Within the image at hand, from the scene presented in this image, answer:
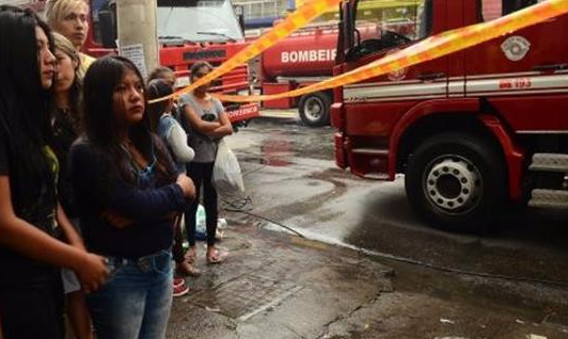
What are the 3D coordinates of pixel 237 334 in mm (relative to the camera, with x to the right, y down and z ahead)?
(-293, 1037, 3655)

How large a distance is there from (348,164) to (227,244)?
1944 millimetres

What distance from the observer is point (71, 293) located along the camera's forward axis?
2.99 metres

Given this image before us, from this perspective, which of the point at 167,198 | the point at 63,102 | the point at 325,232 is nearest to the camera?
the point at 167,198

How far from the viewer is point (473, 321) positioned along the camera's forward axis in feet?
12.9

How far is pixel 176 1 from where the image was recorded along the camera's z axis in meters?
9.23

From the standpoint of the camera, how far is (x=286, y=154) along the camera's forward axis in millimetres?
11047

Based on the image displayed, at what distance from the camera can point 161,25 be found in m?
8.98

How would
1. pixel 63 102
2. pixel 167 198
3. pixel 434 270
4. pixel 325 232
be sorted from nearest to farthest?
pixel 167 198, pixel 63 102, pixel 434 270, pixel 325 232

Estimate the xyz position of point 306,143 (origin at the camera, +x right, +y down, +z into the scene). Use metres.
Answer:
(0.49, -0.56, 12.41)

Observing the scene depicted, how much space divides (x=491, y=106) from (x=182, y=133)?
3.15 metres

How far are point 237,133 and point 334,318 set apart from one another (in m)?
10.7

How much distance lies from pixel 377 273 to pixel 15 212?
349 cm

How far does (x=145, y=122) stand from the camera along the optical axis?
229 centimetres

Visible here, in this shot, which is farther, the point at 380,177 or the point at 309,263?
the point at 380,177

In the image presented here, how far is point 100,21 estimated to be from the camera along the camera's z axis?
26.0 feet

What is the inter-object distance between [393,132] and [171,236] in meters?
4.22

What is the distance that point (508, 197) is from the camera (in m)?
5.61

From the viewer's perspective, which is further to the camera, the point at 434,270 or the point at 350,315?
the point at 434,270

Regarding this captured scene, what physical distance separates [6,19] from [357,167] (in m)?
5.22

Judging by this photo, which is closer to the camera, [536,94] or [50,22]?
[50,22]

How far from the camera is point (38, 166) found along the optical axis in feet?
5.85

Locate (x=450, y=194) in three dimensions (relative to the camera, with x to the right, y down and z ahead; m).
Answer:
(1.64, 0.25, 5.84)
